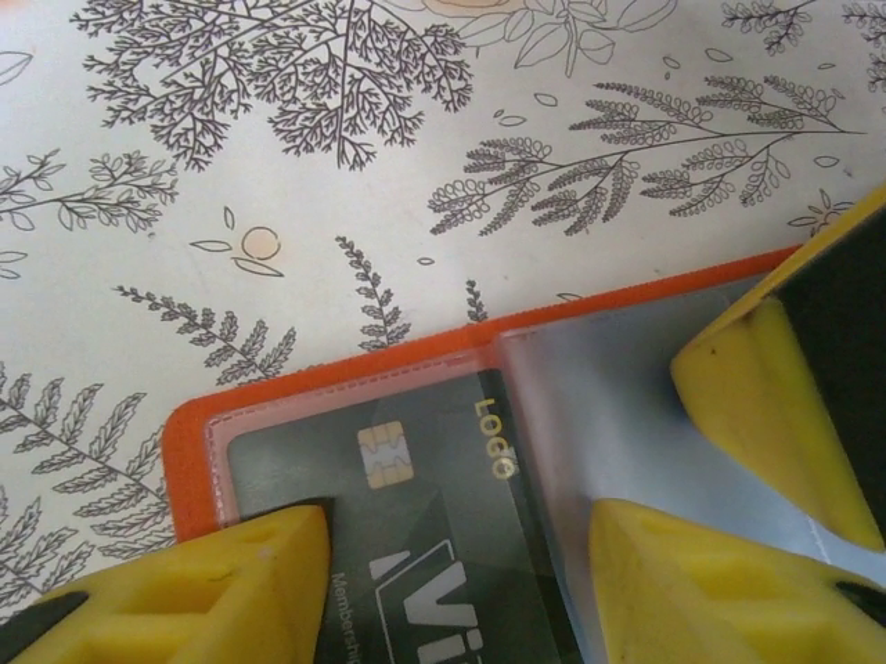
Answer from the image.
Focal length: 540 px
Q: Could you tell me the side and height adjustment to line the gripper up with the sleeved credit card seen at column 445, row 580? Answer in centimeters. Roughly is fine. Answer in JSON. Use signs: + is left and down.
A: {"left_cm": 0, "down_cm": 1}
